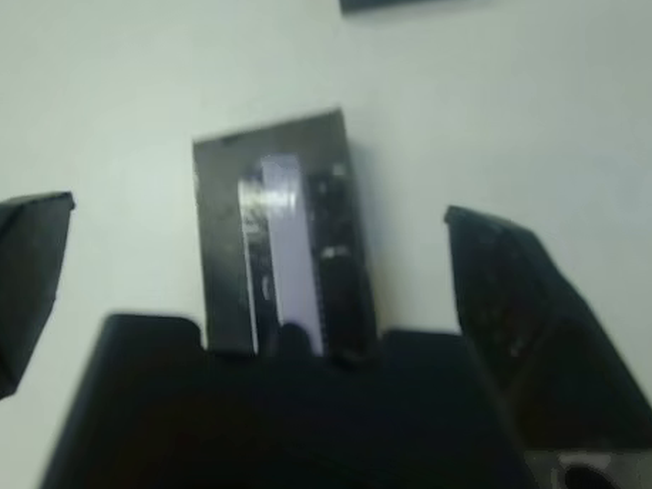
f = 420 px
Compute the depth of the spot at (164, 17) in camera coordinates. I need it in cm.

22.0

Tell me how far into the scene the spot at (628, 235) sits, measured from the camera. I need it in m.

0.161

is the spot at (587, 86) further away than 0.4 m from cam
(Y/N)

N

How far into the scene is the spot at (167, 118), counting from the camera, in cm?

21.1

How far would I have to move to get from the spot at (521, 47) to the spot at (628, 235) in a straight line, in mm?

80

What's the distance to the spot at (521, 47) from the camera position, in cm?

17.6

